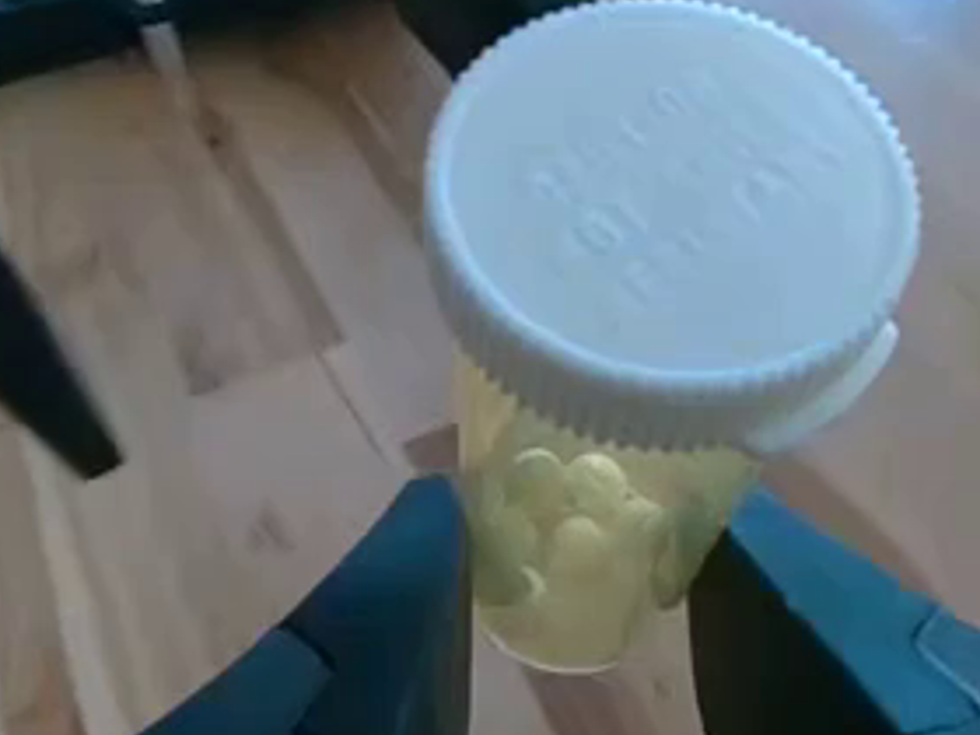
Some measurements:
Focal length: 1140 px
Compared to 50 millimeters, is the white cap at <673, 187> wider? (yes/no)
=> No.
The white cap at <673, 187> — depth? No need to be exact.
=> 6 centimeters.
